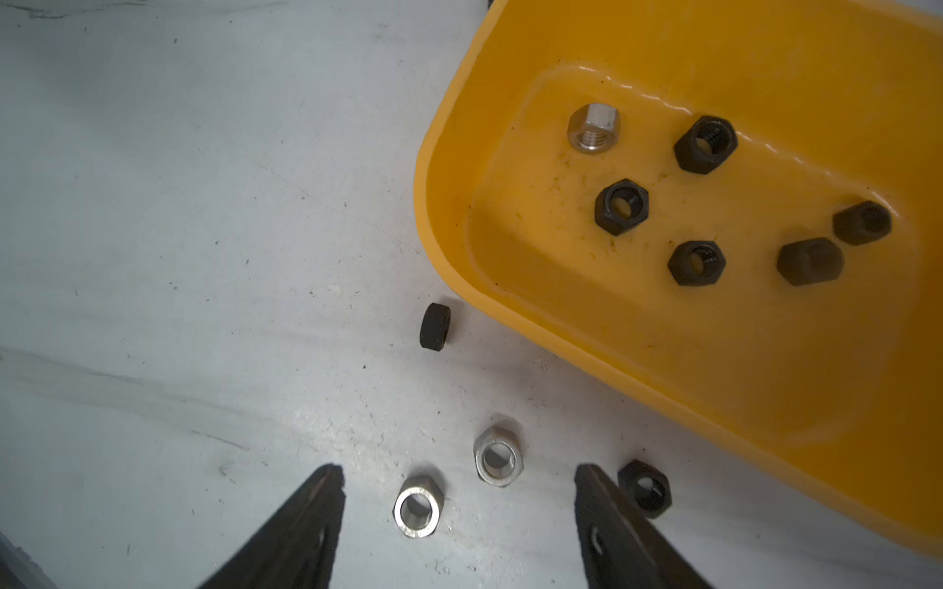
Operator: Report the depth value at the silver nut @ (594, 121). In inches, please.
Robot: 7 in
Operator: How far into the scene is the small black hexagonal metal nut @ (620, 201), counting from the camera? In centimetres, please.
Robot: 18 cm
